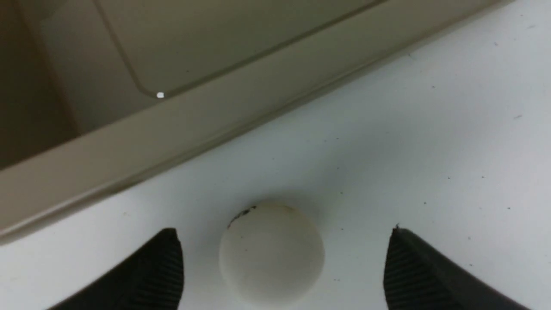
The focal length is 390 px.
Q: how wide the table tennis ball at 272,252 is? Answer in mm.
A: It's about 42mm across.
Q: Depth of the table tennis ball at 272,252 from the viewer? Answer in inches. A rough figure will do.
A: Roughly 6in from the viewpoint.
